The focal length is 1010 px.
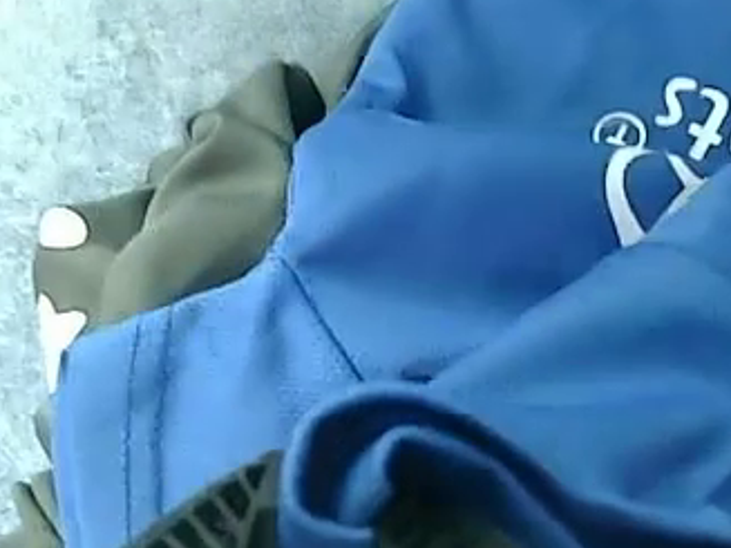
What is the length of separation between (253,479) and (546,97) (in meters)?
0.121

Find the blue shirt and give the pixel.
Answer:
(673, 285)

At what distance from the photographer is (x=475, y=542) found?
11.0cm

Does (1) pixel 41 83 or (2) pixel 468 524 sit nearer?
(2) pixel 468 524

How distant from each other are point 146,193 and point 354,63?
0.207 ft

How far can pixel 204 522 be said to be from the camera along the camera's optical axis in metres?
0.114

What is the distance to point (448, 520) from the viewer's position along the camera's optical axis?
0.375 ft

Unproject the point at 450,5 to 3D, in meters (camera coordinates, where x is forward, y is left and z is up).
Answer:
(0.222, -0.019, 0.058)

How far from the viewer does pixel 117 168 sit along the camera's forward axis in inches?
11.27

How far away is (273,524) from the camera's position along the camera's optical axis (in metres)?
0.117

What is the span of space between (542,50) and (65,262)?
0.377 feet

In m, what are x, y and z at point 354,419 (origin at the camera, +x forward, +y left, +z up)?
(0.116, 0.001, -0.017)

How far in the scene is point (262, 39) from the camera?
0.275 metres

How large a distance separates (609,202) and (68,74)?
169 mm

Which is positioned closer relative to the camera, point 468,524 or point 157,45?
point 468,524

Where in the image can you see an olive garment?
(195, 209)

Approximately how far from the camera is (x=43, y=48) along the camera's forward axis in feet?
0.961

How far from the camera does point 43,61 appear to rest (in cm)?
29.3
